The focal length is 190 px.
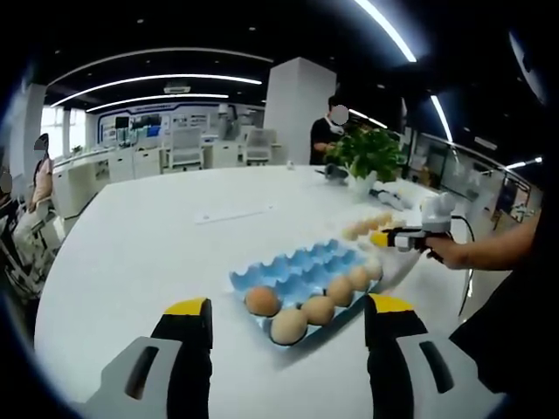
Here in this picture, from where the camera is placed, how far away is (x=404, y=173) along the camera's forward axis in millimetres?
1899

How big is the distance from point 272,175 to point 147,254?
0.744 m

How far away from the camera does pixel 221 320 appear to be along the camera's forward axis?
21.2cm

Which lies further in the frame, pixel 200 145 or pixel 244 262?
pixel 200 145

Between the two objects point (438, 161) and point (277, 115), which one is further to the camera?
point (438, 161)

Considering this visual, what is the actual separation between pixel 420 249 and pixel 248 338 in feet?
1.129

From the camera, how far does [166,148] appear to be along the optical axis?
77.61 inches

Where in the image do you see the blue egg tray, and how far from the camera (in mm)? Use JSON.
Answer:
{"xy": [301, 272], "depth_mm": 271}

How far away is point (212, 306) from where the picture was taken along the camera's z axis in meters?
0.231

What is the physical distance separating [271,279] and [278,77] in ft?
13.105

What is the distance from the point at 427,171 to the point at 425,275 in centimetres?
657.4

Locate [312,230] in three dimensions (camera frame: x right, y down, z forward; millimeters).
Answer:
(70, 45, 474)

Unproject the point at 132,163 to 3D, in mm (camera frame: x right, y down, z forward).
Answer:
(-1932, -620, 1689)

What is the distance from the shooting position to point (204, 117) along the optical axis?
601.5 centimetres

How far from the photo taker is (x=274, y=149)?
300.7cm

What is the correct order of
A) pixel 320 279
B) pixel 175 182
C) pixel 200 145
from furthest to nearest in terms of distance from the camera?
pixel 200 145 → pixel 175 182 → pixel 320 279

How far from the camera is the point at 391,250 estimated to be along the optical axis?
1.196 ft

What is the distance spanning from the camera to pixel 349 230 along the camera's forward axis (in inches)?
15.48
